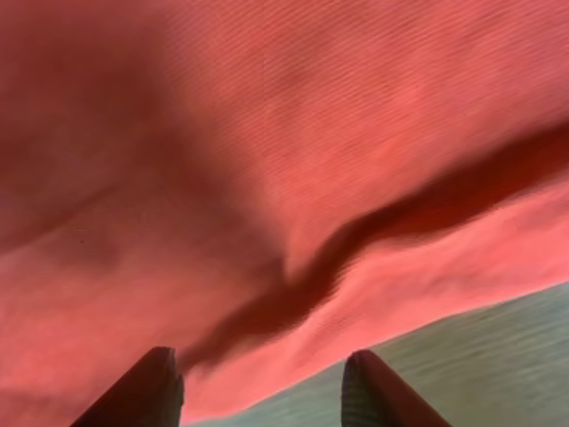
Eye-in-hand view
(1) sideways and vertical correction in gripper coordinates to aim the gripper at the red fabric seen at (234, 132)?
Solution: Left: 0.5 cm, up: 4.1 cm.
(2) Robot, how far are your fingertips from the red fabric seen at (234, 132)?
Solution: 4.5 cm.
